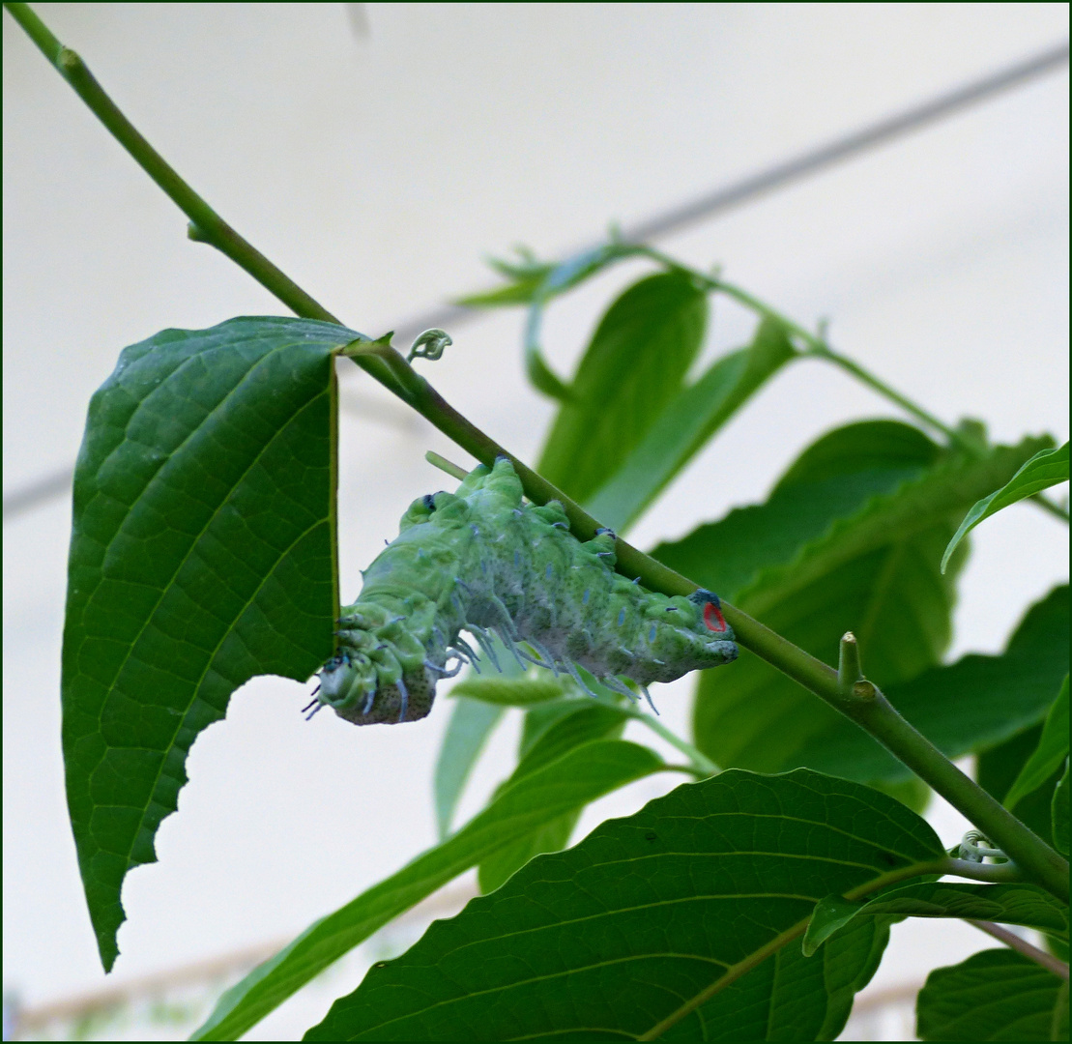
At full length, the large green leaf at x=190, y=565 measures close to 130 mm.
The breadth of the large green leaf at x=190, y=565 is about 53 mm.
